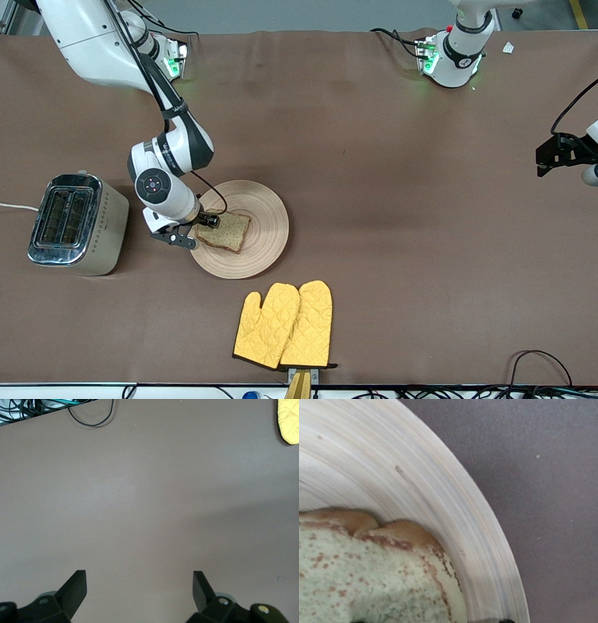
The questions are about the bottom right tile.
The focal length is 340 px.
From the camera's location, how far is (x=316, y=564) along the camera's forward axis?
150 mm

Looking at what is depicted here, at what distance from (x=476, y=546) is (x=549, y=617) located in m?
0.081

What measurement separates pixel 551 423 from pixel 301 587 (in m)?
0.146

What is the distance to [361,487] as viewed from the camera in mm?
155

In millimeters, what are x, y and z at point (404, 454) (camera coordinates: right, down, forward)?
(-18, -23, 143)

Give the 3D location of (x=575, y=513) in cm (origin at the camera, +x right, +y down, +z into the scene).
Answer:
(7.0, 0.2, 18.6)

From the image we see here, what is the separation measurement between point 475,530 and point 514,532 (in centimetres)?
4.7

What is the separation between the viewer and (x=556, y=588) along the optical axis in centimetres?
19.4

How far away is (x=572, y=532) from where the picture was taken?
0.615 feet

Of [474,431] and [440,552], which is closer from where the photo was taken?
[440,552]

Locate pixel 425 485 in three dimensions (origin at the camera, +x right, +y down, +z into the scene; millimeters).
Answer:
(-10, -11, 146)

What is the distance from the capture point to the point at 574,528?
18.7cm

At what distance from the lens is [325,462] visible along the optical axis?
0.153m

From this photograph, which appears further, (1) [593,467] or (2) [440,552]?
(1) [593,467]

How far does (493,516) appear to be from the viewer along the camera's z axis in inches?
5.64

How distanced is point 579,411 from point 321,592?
0.506 feet

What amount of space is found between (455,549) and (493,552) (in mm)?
17

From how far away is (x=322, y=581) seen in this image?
15.1cm

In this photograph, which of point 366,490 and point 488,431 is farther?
point 488,431

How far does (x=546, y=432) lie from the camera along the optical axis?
178 mm
